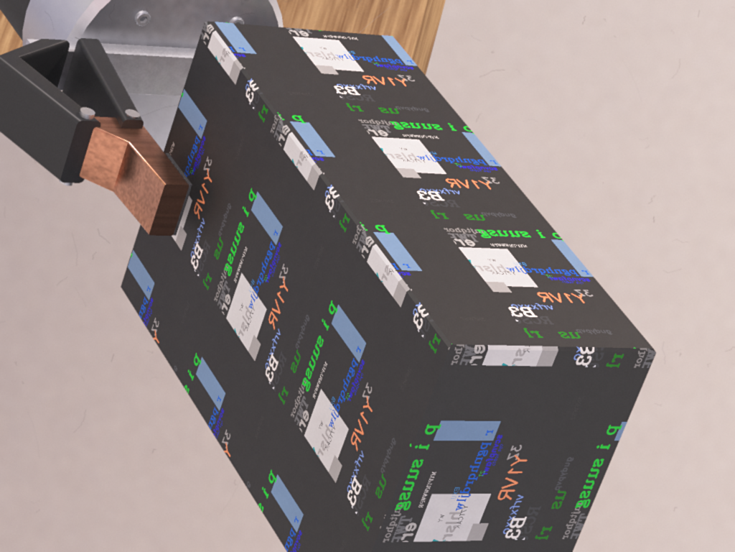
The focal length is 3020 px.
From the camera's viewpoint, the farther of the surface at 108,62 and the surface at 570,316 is the surface at 108,62.
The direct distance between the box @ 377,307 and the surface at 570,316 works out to 5.2 cm.
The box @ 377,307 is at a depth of 80.1 cm.
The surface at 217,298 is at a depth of 88.0 cm.
